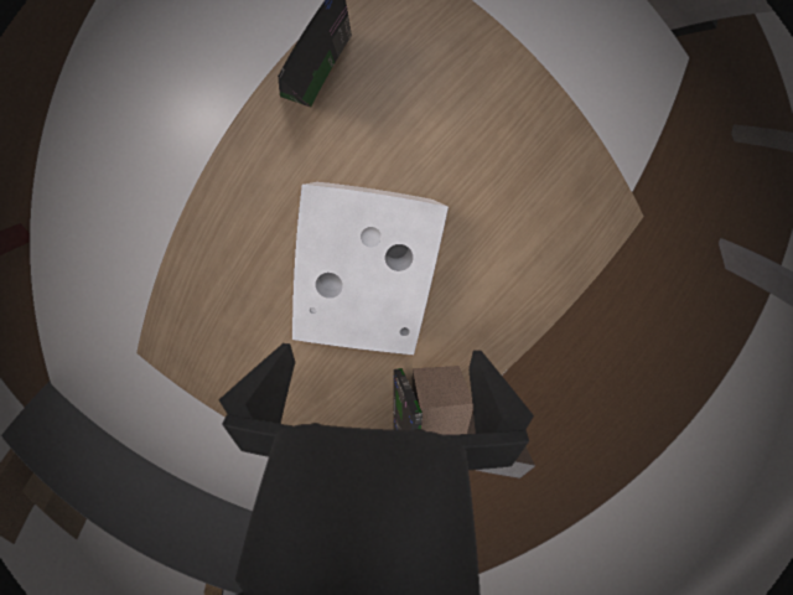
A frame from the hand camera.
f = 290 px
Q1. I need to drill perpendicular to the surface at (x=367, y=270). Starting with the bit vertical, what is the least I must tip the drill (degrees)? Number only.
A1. 0

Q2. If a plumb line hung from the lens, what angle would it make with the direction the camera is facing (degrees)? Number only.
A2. 24

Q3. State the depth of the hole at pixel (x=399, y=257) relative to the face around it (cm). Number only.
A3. 3.5

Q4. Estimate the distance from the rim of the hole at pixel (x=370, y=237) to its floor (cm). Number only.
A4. 0.5

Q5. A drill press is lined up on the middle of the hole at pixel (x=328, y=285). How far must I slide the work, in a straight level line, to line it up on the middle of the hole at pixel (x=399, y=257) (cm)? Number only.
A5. 5.9

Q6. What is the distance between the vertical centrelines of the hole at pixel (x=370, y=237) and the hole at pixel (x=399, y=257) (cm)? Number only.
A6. 2.7

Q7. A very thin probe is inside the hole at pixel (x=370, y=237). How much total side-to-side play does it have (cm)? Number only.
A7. 1.6

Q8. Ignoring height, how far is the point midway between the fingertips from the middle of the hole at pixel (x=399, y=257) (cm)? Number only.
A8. 3.0

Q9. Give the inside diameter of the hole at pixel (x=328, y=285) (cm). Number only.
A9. 2.2

